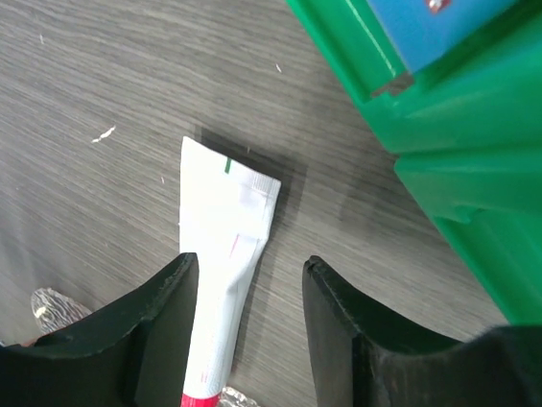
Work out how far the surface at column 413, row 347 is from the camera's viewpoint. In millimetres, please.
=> 67 mm from the camera.
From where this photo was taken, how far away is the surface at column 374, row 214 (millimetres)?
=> That's 152 mm.
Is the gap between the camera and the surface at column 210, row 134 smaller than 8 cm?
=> No.
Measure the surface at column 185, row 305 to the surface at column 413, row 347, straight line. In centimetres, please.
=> About 7.1 cm.
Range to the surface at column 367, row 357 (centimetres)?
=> Close to 6.3 cm.
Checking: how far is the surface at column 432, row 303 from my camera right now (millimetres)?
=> 156 mm from the camera.
